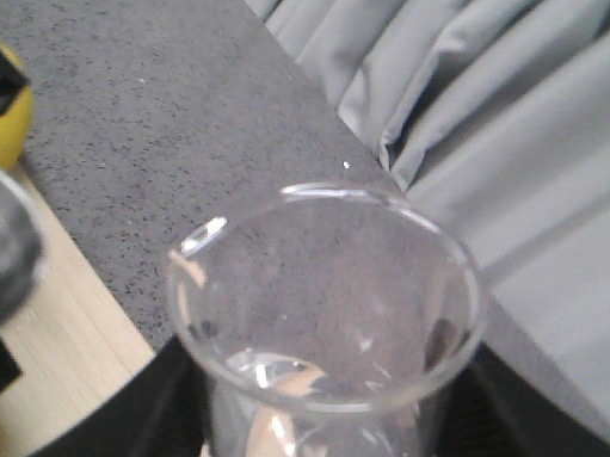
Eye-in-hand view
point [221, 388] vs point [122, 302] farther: point [122, 302]
